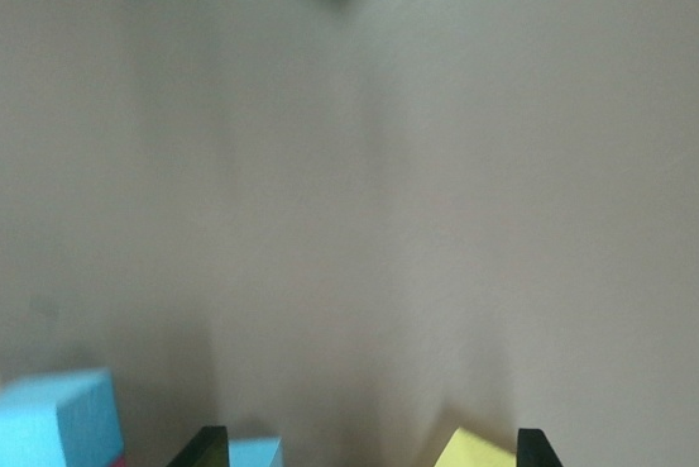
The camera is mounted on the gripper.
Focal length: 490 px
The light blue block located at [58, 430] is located 9 in from the end effector's fingertips.
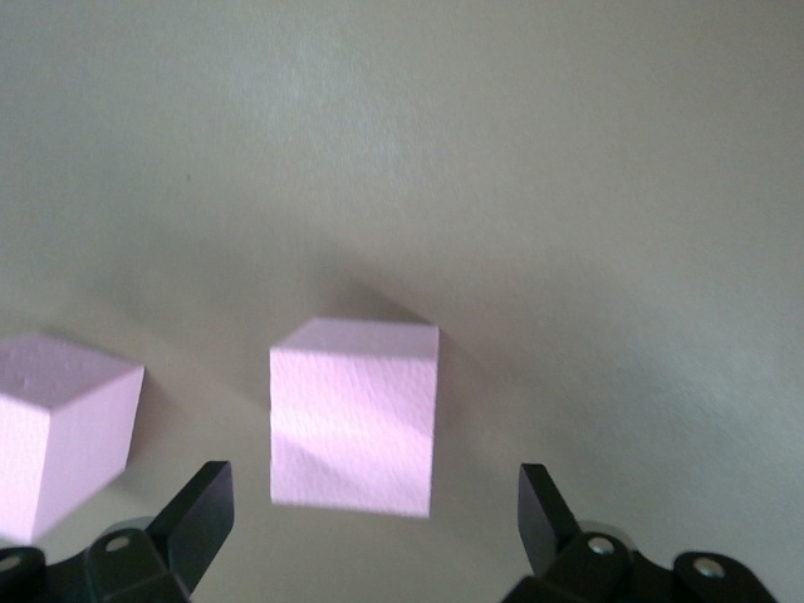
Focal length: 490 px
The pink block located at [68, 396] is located 5 in from the end effector's fingertips.
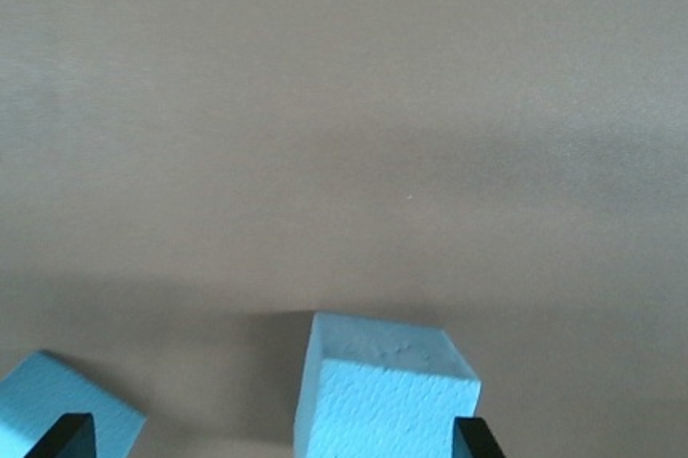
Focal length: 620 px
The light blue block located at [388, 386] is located 3 in from the end effector's fingertips.
